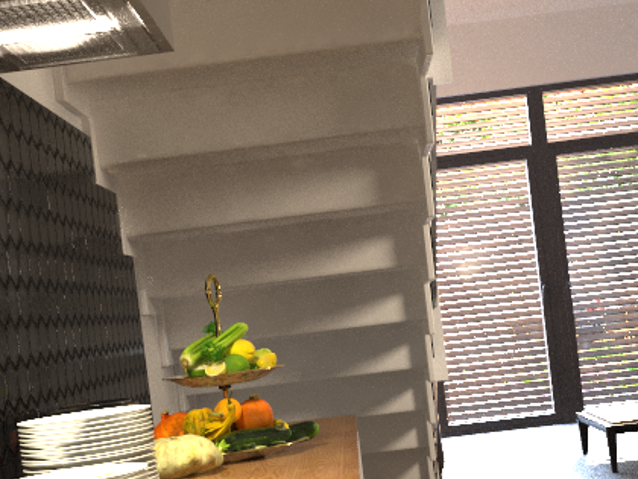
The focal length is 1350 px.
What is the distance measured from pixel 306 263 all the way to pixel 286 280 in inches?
3.1

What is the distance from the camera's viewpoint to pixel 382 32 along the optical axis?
3.25m

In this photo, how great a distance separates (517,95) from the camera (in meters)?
11.7

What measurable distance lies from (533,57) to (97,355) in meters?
8.95

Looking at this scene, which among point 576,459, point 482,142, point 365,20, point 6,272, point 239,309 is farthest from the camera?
point 482,142

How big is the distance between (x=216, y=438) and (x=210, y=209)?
1.05 meters

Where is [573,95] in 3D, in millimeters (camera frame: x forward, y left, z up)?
(11797, -2192, 1232)

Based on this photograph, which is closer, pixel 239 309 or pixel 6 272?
pixel 6 272

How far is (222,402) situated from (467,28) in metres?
9.09

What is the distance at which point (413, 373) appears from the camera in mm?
4963

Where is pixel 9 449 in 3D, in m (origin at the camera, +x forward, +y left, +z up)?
(2.30, 0.53, -0.36)

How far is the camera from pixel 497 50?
11.7 metres

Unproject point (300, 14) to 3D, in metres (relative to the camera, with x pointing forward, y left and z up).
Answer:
(3.26, 0.05, 0.53)

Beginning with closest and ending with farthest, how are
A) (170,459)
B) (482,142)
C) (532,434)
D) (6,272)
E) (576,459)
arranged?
(6,272) → (170,459) → (576,459) → (532,434) → (482,142)

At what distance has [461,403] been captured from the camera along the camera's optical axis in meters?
11.7

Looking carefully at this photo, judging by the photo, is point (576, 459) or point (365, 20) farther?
point (576, 459)

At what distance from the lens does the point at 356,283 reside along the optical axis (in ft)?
14.4

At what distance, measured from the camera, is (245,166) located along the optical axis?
151 inches

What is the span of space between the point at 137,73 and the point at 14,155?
27.2 inches

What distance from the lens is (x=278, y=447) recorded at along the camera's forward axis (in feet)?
9.69

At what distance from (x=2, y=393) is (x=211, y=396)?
2700mm

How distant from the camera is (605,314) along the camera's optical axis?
1169 centimetres
